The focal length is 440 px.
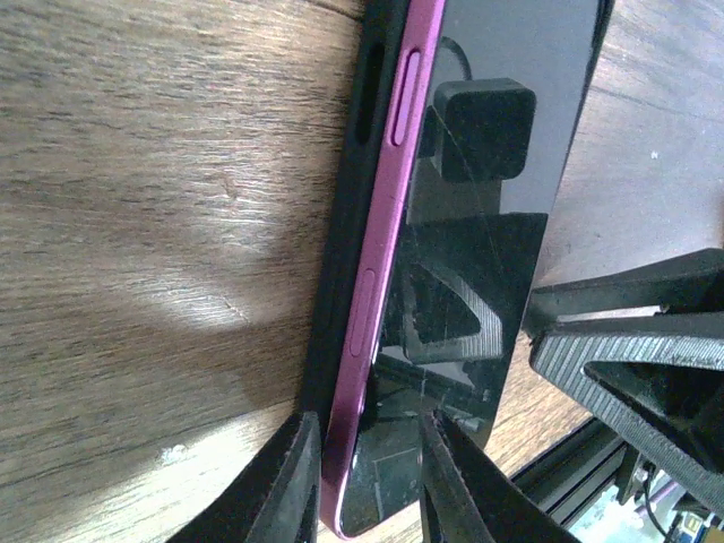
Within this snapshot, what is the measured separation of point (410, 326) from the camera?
0.331 ft

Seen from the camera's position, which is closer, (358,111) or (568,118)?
(358,111)

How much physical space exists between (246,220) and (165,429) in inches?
1.80

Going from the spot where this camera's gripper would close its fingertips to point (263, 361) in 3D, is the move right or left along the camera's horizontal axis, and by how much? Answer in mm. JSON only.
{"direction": "left", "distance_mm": 24}

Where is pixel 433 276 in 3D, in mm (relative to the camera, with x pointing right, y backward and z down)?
(15, -102, 0)

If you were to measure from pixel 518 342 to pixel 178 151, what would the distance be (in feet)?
0.480

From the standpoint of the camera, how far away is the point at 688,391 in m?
0.151

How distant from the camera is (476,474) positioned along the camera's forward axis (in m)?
0.064

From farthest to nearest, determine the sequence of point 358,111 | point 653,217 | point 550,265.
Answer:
point 653,217 > point 550,265 > point 358,111

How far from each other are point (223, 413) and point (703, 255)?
171 mm

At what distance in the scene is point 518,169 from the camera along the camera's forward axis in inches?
4.44

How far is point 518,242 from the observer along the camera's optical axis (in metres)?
0.123

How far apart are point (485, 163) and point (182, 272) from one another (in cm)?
7.0

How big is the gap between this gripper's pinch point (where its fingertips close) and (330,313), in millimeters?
28

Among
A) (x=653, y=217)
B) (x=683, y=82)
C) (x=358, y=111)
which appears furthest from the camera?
(x=653, y=217)

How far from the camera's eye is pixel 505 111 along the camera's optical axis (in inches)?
4.04

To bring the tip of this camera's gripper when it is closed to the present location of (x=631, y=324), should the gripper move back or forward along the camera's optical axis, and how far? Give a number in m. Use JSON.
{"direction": "forward", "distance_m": 0.036}

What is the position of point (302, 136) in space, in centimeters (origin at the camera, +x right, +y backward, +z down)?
(-1.3, -8.8, -2.8)

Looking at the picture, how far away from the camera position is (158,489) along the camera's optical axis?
93mm

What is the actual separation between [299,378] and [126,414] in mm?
39

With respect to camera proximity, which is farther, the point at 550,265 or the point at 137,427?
the point at 550,265

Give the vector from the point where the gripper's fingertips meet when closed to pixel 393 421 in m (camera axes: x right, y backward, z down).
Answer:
(0.006, -0.012, 0.000)

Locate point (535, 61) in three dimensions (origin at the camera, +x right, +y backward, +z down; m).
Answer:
(0.041, -0.105, -0.051)

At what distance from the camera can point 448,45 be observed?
3.36 inches

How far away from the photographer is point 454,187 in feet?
0.321
